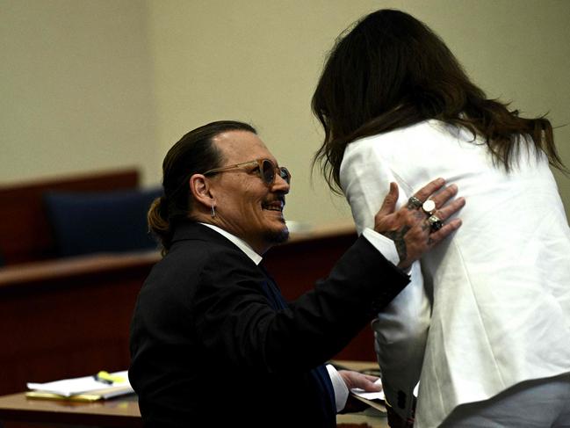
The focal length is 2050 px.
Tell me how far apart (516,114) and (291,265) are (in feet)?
16.8

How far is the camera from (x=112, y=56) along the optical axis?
52.9 feet

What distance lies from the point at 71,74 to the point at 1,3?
0.95 metres

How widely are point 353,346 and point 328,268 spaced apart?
3.46 ft

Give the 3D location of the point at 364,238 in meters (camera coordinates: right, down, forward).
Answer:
(0.14, 0.04, 3.67)

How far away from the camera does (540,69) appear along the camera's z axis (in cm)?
761

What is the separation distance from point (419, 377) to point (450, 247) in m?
0.32

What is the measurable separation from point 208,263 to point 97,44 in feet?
40.1

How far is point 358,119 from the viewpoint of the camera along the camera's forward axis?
4129mm

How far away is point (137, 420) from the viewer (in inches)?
191

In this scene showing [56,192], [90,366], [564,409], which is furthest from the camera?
[56,192]

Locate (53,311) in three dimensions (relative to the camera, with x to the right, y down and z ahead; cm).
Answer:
(-91, 38, 805)

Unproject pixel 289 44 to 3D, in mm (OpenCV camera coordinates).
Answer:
(29, -1125, 13617)

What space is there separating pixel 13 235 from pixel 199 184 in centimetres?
908

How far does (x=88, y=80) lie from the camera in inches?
622

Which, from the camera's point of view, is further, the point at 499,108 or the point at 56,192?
the point at 56,192

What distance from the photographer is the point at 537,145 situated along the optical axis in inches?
161

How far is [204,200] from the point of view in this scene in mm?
4262

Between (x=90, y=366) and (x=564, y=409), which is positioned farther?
(x=90, y=366)

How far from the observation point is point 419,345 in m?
3.92

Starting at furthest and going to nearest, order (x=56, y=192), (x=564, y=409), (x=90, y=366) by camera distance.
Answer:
(x=56, y=192) → (x=90, y=366) → (x=564, y=409)

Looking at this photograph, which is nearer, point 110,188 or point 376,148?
point 376,148

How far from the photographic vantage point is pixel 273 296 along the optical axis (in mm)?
4109
